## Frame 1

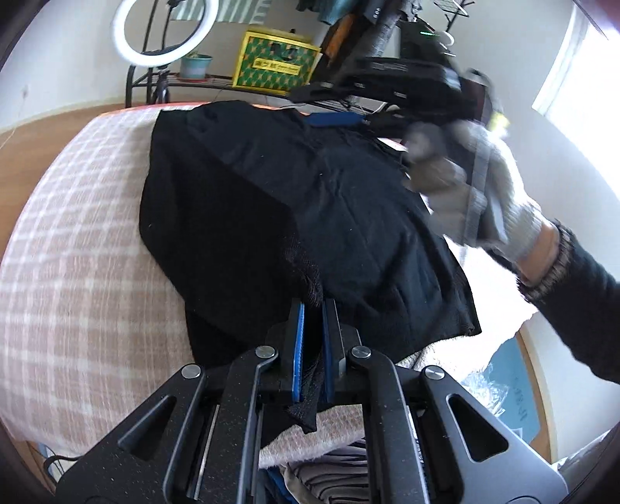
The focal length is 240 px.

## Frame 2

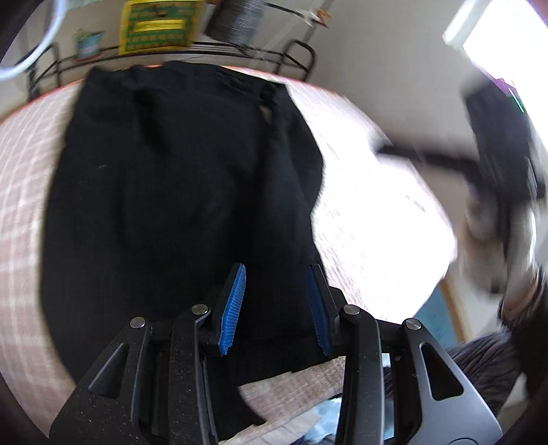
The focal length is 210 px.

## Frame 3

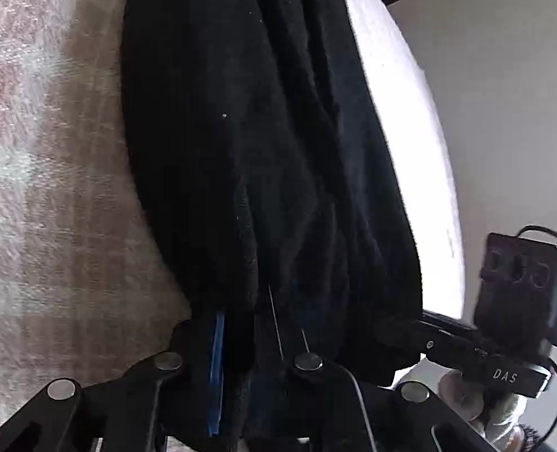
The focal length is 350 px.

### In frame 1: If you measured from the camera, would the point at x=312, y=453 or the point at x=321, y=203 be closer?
the point at x=312, y=453

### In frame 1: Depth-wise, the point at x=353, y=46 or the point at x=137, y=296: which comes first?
the point at x=137, y=296

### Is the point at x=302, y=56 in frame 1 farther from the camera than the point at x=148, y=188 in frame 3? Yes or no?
yes

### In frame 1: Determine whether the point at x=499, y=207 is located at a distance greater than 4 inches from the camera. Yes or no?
yes

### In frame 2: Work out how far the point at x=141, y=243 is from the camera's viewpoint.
6.0 inches

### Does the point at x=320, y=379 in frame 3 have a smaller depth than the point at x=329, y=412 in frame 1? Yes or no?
yes

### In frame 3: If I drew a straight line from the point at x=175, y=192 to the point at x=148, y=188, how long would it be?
0.4 inches

